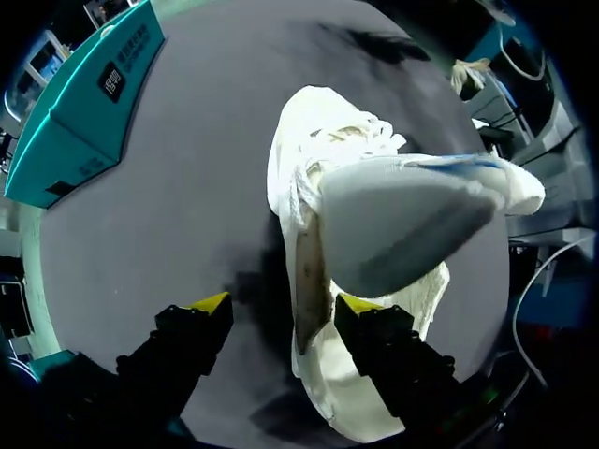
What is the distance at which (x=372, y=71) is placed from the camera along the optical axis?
0.225 m

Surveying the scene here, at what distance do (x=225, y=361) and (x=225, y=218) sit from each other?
5.86 inches

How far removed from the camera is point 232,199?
0.605 ft

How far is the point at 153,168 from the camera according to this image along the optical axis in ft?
0.603

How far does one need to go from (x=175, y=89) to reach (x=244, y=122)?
0.474 ft

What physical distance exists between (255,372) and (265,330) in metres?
0.054

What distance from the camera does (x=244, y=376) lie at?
6.23 inches

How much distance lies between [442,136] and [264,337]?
1.165 ft

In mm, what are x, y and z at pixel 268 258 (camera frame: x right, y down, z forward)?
(-23, 32, 179)

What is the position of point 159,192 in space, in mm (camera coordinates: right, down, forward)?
(-147, -35, 181)

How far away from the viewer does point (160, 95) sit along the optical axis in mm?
200

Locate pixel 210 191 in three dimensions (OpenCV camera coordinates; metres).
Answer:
(-0.083, -0.033, 0.184)

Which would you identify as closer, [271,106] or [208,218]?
[208,218]

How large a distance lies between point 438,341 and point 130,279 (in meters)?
0.390

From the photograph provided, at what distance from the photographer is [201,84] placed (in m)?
0.205

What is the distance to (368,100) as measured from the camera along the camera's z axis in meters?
0.213

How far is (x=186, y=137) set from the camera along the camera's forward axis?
0.628 feet

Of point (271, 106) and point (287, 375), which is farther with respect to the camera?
point (271, 106)

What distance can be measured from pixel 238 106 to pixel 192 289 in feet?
0.690

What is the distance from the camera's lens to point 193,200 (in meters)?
0.182
